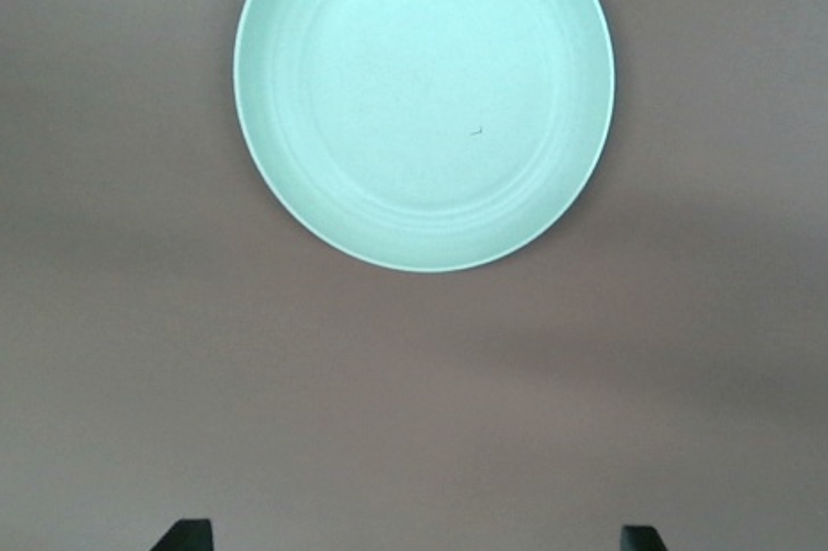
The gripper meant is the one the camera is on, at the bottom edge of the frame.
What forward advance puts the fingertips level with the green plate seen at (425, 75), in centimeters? In the pointing direction, the distance still to close between the jaws and the green plate is 28.3 centimetres.
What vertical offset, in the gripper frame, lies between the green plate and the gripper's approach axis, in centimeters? According to the wrist camera, the green plate sits relative to the claw's center line at 15.8 centimetres up.
